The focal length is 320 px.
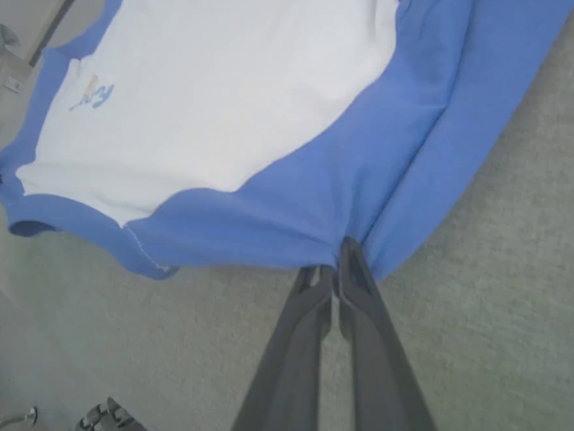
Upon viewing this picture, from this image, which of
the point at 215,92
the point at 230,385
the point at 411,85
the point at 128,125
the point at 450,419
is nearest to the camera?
the point at 450,419

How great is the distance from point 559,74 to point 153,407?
0.846 feet

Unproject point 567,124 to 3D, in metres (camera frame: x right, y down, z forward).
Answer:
(0.115, -0.038, 0.117)

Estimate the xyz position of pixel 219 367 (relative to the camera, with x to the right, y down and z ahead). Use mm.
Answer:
(-33, 76, 163)

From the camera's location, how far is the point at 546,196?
0.11 m

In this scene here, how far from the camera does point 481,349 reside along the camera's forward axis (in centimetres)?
11.0

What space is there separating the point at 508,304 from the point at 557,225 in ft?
0.12

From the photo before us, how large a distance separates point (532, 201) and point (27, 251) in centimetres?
38.5

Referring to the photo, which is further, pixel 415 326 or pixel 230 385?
pixel 230 385

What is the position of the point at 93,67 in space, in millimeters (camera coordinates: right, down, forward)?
(-181, -139, 315)

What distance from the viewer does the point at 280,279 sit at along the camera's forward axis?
159mm

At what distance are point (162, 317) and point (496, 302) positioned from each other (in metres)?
0.17

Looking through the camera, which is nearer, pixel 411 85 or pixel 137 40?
pixel 411 85

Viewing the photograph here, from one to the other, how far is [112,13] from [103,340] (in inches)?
12.15

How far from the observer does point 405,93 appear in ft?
0.45

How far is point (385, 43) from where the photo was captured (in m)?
0.15

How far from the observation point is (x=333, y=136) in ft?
0.50

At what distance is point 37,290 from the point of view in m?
0.28

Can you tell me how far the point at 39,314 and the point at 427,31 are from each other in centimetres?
33.3

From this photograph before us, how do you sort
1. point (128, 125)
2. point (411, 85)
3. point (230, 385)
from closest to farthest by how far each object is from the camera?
1. point (411, 85)
2. point (230, 385)
3. point (128, 125)

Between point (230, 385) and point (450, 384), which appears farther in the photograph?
point (230, 385)

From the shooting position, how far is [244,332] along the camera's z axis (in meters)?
0.16

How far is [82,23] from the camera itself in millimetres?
424
